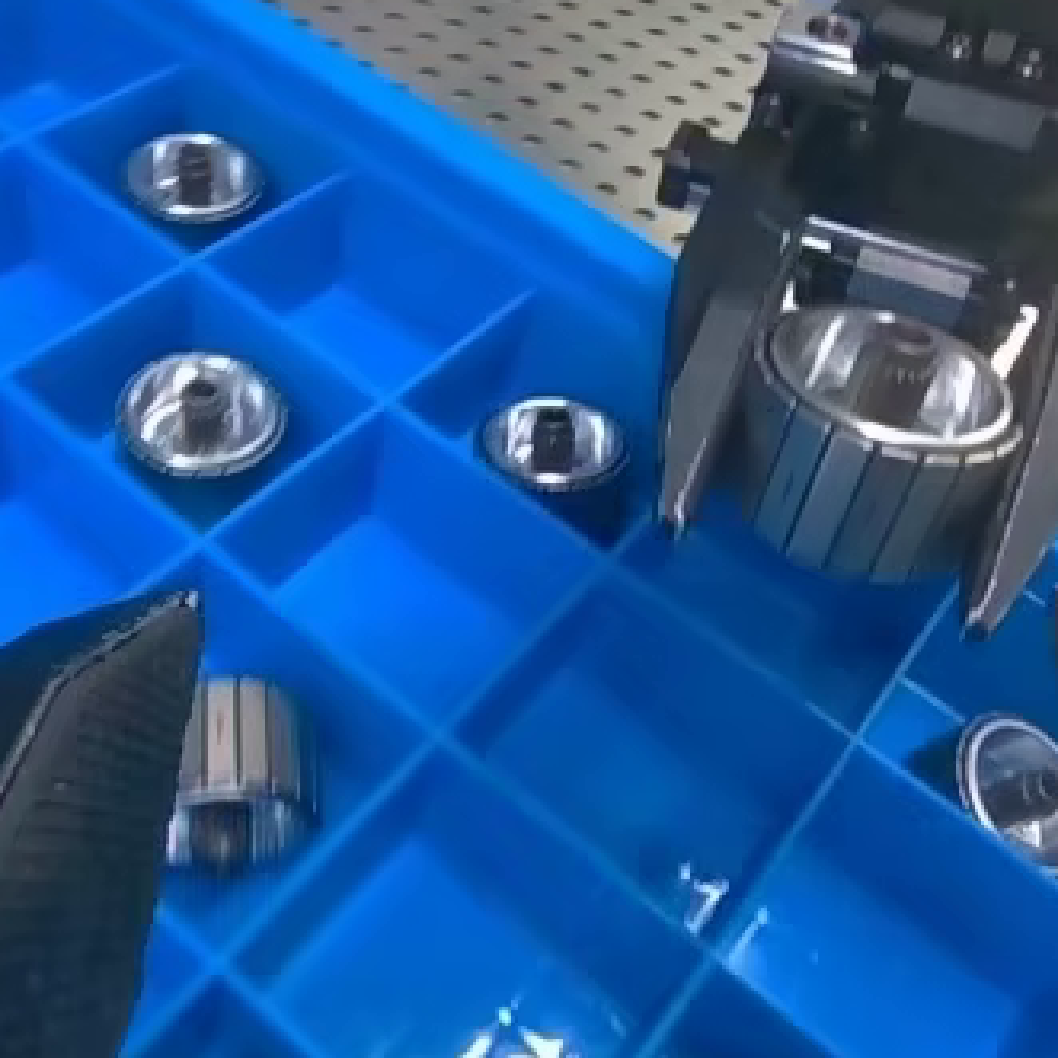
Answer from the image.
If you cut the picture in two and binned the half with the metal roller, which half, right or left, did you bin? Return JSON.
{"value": "right"}

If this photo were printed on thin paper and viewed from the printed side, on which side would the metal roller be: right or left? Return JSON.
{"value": "right"}

